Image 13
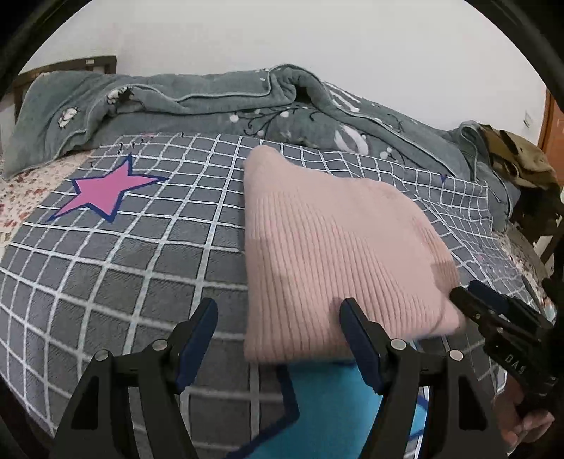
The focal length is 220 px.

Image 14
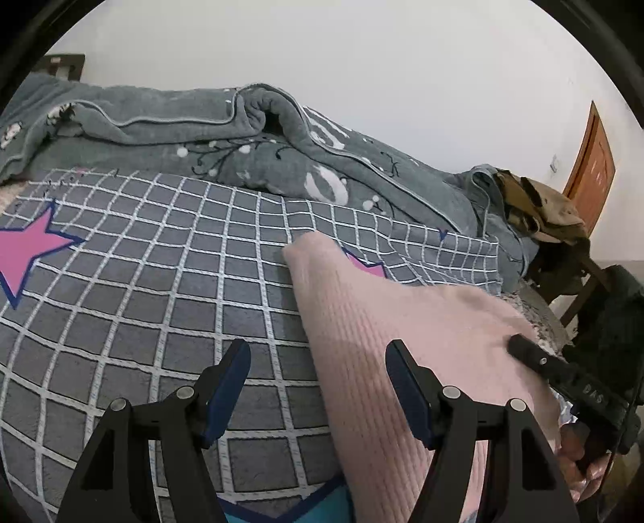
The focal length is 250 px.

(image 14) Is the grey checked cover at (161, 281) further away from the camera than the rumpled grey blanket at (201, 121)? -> no
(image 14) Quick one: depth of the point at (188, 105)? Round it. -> 33cm from the camera.
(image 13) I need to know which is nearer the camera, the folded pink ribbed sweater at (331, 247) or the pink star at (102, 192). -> Closer: the folded pink ribbed sweater
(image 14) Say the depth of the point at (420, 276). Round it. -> Around 40cm.
